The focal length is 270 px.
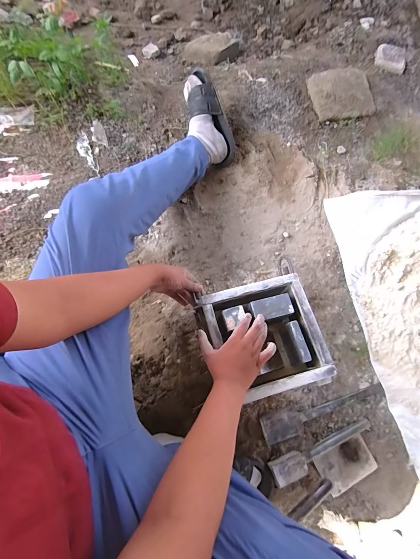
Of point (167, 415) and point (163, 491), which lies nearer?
point (163, 491)

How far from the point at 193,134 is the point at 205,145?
48mm

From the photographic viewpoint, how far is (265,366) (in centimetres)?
61.8

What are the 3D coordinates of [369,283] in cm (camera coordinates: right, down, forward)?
(44.8, 1.0, 76.9)

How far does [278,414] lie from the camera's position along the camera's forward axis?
25.94 inches

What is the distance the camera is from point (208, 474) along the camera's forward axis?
1.041 ft

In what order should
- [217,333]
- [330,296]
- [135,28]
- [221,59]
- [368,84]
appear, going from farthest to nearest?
1. [135,28]
2. [221,59]
3. [368,84]
4. [330,296]
5. [217,333]

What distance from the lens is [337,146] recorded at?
931 mm

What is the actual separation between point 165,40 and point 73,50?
0.77 m

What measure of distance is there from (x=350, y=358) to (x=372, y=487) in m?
0.28

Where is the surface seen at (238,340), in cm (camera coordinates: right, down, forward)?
(5.7, 12.3, 55.3)

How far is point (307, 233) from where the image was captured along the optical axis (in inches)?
33.20

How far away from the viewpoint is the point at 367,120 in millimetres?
941

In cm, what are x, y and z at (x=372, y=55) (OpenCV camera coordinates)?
(63.2, -87.2, 106.6)

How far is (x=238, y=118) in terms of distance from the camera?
0.94 meters

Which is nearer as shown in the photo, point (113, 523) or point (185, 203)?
point (113, 523)

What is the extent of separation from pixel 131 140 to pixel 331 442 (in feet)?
3.36

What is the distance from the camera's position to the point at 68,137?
868mm

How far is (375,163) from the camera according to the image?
0.91 m

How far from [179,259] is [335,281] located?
45.2cm

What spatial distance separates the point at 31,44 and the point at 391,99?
1.16 m

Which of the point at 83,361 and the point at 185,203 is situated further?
the point at 185,203

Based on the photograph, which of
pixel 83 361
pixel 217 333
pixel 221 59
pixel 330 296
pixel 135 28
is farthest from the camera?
pixel 135 28
